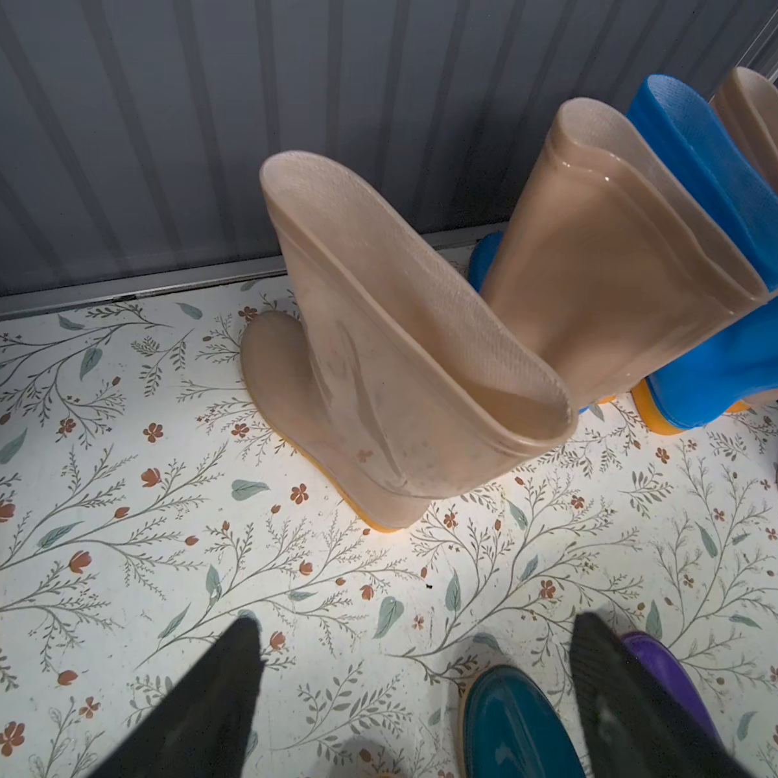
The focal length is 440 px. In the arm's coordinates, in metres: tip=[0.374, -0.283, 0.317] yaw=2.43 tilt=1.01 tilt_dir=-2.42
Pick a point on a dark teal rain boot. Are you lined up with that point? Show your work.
Dark teal rain boot: at (514, 738)
Where the gripper would land if lowered straight down: (337, 652)
Gap right in the image: about 0.125 m
Gap up in the image: about -0.051 m
Image right, in the arm's axes = (cos(yaw), sin(yaw)) = (cos(2.43), sin(2.43)) = (-0.757, 0.653)
Image up, in the arm's axes = (-sin(yaw), cos(yaw)) = (-0.653, -0.757)
Move = gap right * image right + gap up * image up = 0.125 * (-0.757, 0.653) + (-0.051) * (-0.653, -0.757) = (-0.061, 0.120) m
New position = tip + move = (0.374, -0.283) + (-0.061, 0.120) = (0.313, -0.163) m
Length of the move = sqrt((-0.061)^2 + 0.120^2) = 0.135 m
Lined up (within 0.02 m)? 0.135 >= 0.02, so no
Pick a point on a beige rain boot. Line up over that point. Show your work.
Beige rain boot: at (618, 279)
Where the gripper would land if lowered straight down: (337, 652)
Gap right in the image: about 0.145 m
Gap up in the image: about 0.184 m
Image right, in the arm's axes = (cos(yaw), sin(yaw)) = (cos(2.43), sin(2.43)) = (-0.757, 0.653)
Image up, in the arm's axes = (-sin(yaw), cos(yaw)) = (-0.653, -0.757)
Move = gap right * image right + gap up * image up = 0.145 * (-0.757, 0.653) + 0.184 * (-0.653, -0.757) = (-0.230, -0.045) m
New position = tip + move = (0.374, -0.283) + (-0.230, -0.045) = (0.144, -0.328) m
Length of the move = sqrt((-0.230)^2 + (-0.045)^2) = 0.234 m
Lined up before the move (within 0.02 m)? 0.234 >= 0.02, so no
